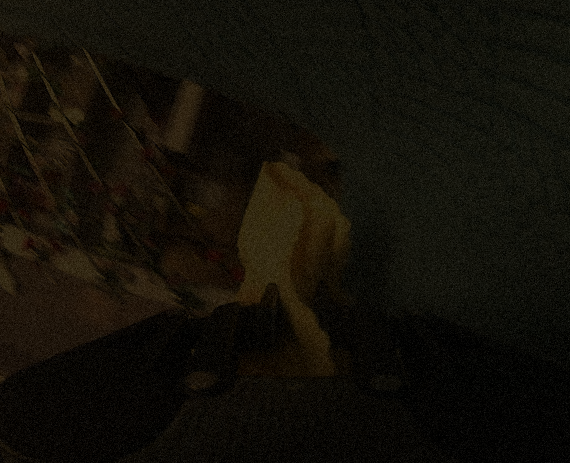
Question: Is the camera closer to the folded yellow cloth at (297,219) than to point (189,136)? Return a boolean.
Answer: True

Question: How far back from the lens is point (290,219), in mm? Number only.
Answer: 128

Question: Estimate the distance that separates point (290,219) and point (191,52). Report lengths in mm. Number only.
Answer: 173

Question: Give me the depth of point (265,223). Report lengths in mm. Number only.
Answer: 140

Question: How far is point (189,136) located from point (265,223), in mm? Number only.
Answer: 472

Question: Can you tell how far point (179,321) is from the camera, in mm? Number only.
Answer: 81

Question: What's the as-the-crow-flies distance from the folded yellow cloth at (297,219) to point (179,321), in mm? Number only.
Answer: 63

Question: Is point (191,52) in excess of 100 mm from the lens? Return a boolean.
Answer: True

